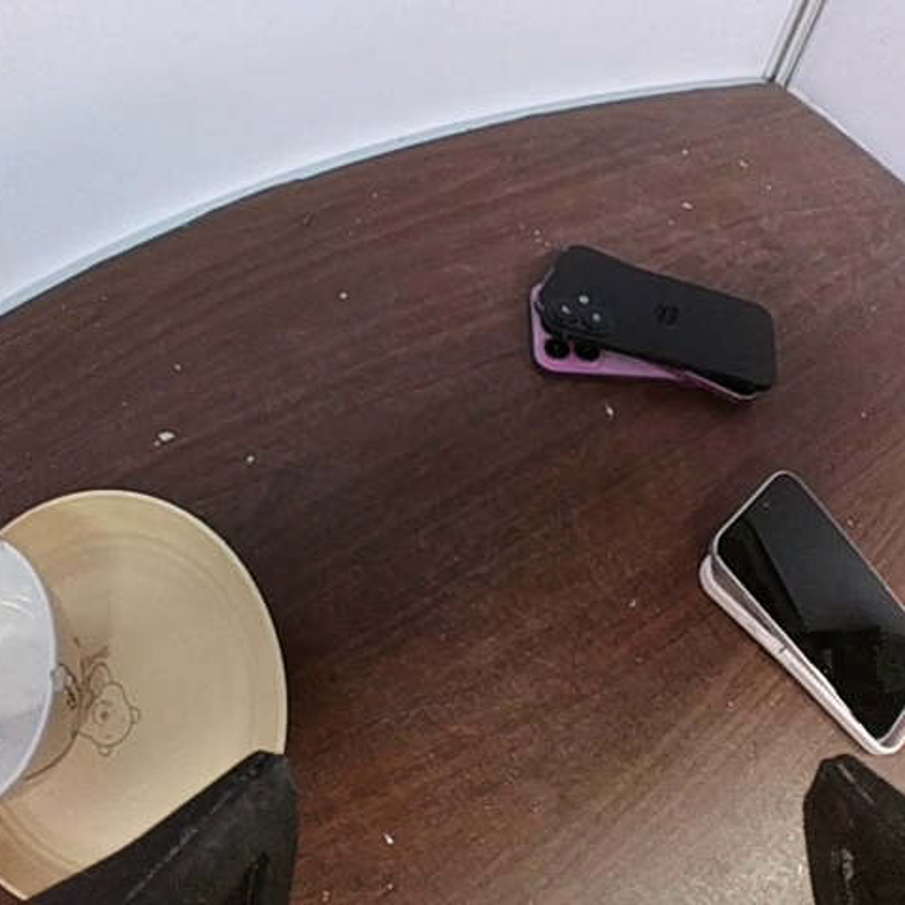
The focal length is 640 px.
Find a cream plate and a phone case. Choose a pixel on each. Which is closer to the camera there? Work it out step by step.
Cream plate: at (163, 604), depth ≈ 26.0 cm
Phone case: at (602, 302), depth ≈ 37.0 cm
Compare the depths: 26.0 < 37.0
Answer: cream plate
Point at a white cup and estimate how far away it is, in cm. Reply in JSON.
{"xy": [4, 658], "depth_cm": 21.5}
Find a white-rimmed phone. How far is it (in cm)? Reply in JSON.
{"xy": [783, 566], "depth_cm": 30.3}
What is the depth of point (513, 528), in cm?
31.6
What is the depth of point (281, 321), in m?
0.355
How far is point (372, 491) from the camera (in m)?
0.313
